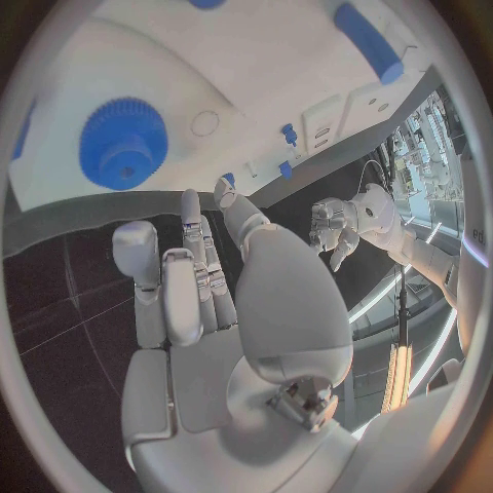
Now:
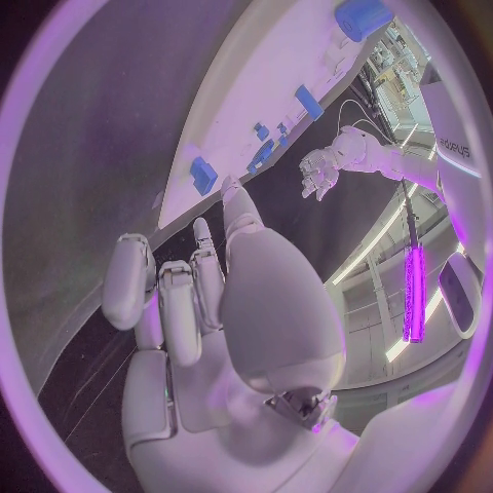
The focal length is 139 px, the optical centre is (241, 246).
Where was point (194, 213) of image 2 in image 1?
[116, 212]
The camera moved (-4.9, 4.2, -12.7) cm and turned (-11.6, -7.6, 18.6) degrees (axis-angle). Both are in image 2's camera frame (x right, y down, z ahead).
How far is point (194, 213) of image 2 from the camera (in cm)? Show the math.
In image 1: (116, 212)
Lens distortion: too large to triangulate
Depth by eye ≈ 27.1 cm
